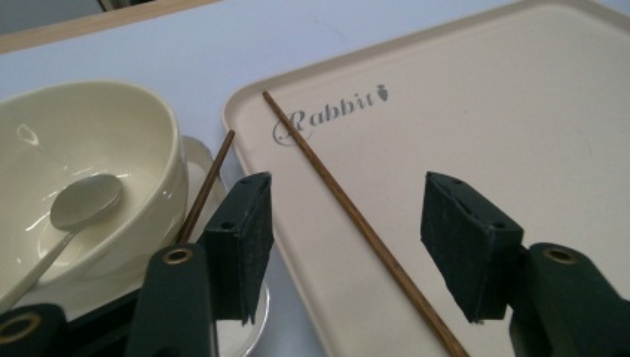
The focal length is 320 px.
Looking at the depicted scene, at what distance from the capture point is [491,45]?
294mm

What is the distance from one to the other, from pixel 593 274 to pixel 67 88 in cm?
22.4

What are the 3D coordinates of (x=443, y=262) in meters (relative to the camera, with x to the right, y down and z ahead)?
(0.036, 0.024, 0.091)

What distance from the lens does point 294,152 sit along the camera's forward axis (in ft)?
0.733

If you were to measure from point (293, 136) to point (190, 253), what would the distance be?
0.168 metres

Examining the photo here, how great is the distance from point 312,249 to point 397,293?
0.050 meters

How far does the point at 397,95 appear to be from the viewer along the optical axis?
10.09 inches

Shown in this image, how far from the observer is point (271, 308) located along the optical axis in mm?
162

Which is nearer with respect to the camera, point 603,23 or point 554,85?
point 554,85

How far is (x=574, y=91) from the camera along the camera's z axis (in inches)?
9.95

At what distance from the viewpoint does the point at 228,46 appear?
310 millimetres

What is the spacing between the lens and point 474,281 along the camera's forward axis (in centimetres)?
7.6

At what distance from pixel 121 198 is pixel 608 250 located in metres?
0.273

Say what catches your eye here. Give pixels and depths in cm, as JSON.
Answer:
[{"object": "tray", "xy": [535, 112], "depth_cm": 24.0}]

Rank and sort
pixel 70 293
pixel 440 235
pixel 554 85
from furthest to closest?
pixel 554 85
pixel 70 293
pixel 440 235

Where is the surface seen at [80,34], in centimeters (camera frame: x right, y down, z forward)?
(-27.2, -16.6, 37.0)

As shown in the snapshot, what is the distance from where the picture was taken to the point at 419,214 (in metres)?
0.191

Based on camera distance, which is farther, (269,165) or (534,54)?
(534,54)
